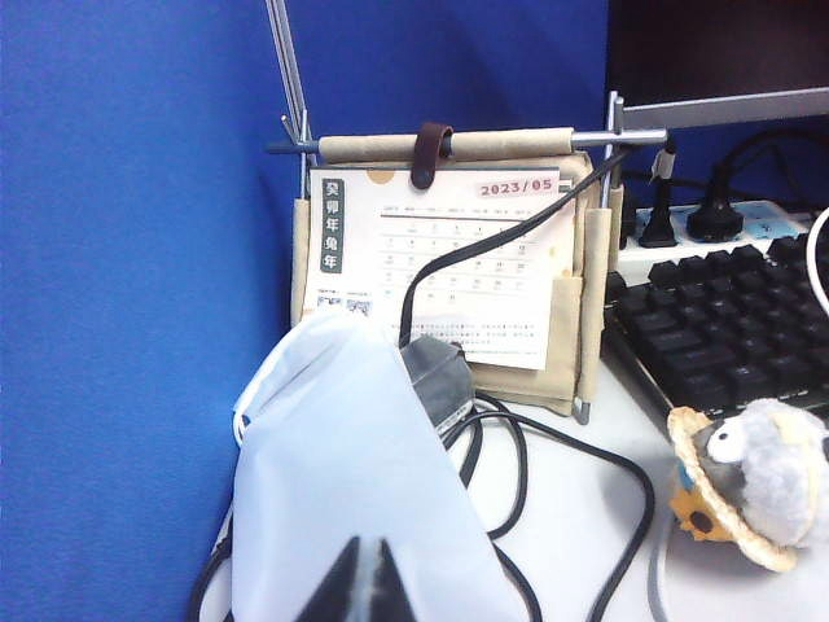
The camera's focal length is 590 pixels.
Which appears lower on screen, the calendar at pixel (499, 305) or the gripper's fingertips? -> The gripper's fingertips.
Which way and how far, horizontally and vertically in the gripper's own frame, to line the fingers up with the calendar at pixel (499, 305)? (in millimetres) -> Right by 50 mm and down by 84 mm.
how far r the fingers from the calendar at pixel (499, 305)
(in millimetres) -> 258 mm.
